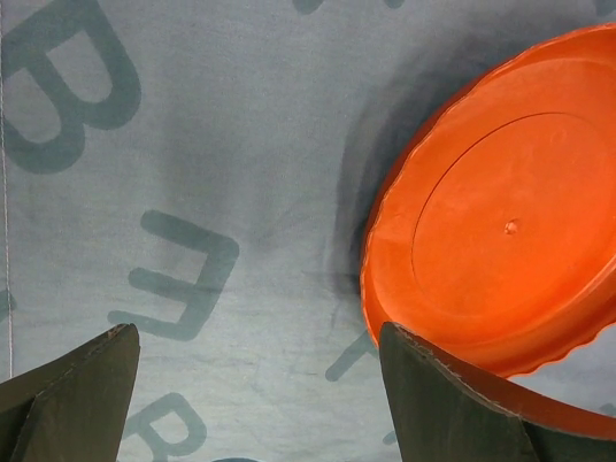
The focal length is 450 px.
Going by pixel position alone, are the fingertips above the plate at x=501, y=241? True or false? False.
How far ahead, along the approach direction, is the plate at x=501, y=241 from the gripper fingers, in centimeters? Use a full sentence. The fingertips would draw level with the plate at x=501, y=241 after a forward move of 7.6 cm.
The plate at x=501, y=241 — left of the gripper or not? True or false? False
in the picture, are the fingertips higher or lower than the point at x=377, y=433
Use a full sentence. The fingertips are higher in the picture.
